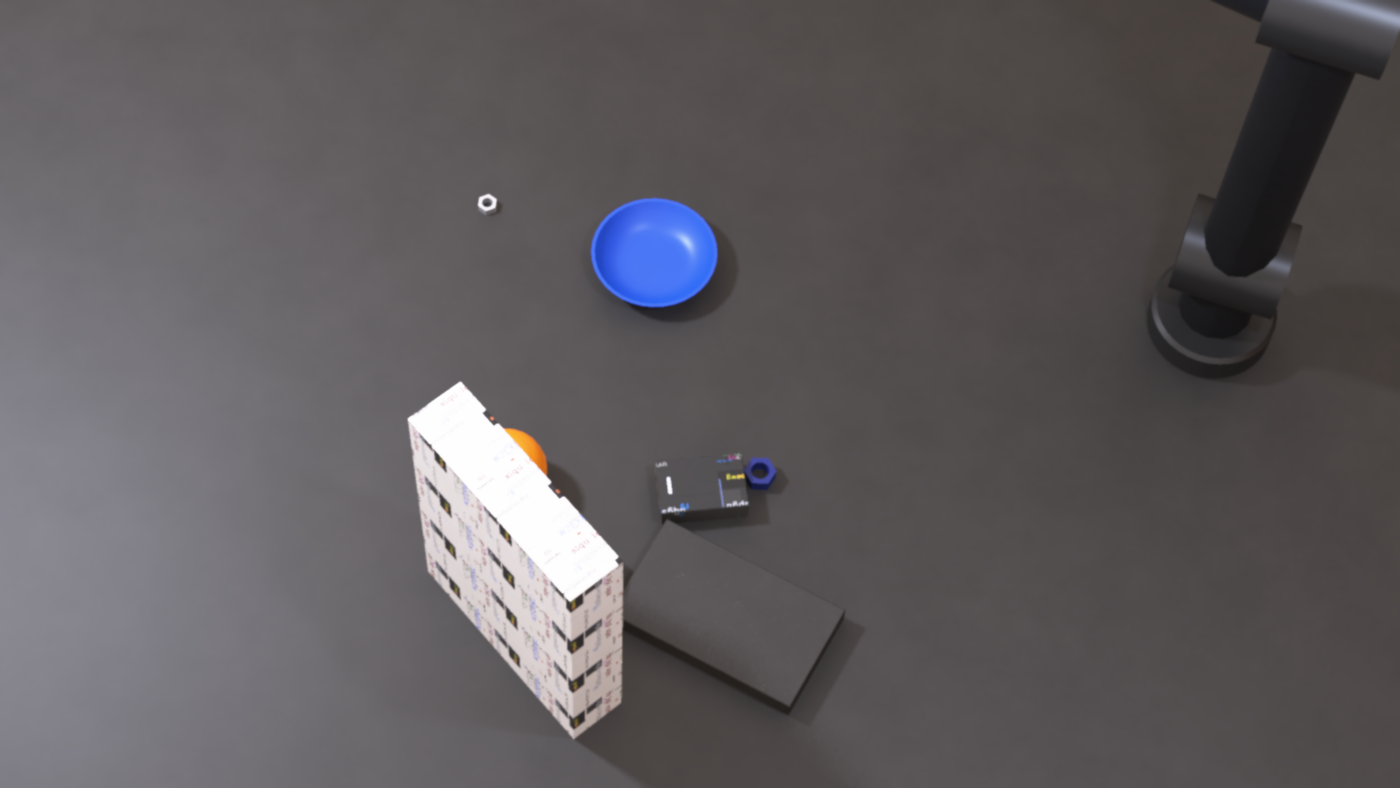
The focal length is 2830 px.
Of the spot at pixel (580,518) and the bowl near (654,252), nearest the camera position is the spot at pixel (580,518).
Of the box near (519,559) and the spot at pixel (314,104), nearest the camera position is the box near (519,559).
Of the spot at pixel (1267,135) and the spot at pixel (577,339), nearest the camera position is the spot at pixel (1267,135).
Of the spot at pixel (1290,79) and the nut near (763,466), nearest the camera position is the spot at pixel (1290,79).
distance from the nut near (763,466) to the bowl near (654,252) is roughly 0.25 metres
